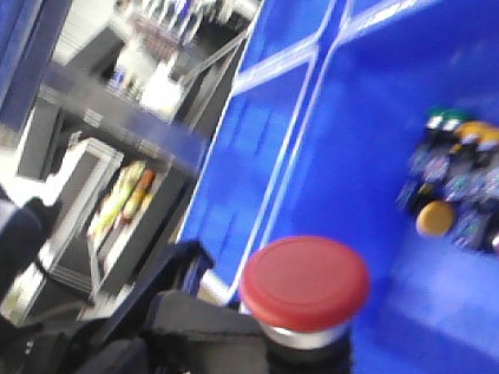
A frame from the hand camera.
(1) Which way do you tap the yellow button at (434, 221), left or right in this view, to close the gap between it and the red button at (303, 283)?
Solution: left
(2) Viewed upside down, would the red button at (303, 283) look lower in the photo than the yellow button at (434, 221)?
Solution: no
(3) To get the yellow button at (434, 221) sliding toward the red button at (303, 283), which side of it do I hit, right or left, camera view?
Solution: right
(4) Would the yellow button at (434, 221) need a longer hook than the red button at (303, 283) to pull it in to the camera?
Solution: yes
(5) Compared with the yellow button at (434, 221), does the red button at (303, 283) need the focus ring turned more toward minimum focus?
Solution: yes
